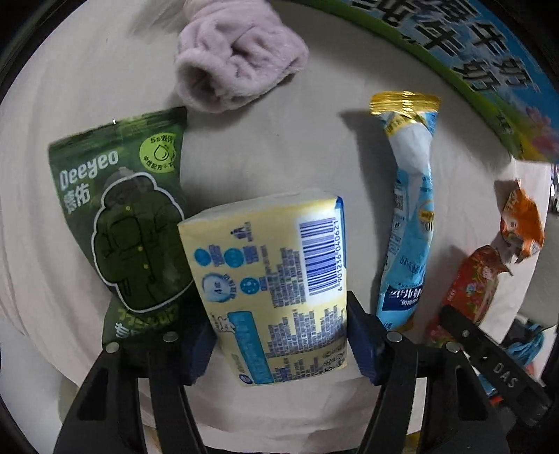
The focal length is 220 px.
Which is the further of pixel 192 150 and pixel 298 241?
pixel 192 150

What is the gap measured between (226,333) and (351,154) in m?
0.100

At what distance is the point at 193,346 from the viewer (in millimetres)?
68

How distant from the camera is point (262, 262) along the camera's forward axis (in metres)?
0.073

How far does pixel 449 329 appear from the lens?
108mm

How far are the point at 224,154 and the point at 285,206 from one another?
47 millimetres

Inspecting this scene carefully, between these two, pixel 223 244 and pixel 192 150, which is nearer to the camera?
pixel 223 244

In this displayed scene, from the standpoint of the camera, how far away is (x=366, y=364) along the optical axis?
6.9cm

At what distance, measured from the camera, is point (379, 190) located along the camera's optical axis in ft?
0.335

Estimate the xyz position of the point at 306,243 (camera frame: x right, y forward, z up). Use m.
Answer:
(0.009, 0.072, -0.002)

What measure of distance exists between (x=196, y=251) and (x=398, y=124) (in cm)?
10.4

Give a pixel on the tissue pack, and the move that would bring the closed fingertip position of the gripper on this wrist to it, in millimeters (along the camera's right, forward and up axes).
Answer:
(269, 286), offset (-4, -55, 17)

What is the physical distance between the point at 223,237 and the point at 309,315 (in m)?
0.045

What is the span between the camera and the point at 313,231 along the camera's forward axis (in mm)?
71

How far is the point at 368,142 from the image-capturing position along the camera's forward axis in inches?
3.78

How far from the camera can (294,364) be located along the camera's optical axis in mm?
88

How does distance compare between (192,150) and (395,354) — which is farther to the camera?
(192,150)

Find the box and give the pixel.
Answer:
(489, 66)

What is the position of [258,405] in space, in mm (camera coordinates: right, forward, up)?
(-18, 130, -134)
